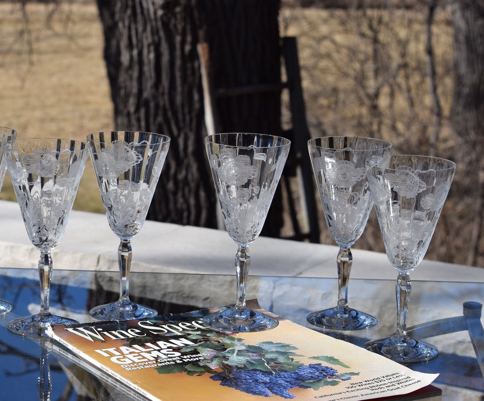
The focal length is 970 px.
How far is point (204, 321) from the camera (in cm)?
95.9
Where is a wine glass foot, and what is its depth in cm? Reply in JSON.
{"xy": [240, 320], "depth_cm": 96.7}
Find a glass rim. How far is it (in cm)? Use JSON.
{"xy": [425, 157], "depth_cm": 92.1}
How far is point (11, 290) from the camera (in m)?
1.087
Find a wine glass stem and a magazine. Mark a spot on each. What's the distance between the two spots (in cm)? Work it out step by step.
Wine glass stem: at (242, 275), depth ≈ 98.2 cm
Magazine: at (233, 362), depth ≈ 85.7 cm
Difference in the image plane ≈ 6.7 cm
Depth difference = 98.2 - 85.7 = 12.5 cm
Straight-line distance = sqrt(difference in the image plane^2 + depth difference^2) = sqrt(6.7^2 + 12.5^2) = 14.2 cm
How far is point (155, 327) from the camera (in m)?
0.924
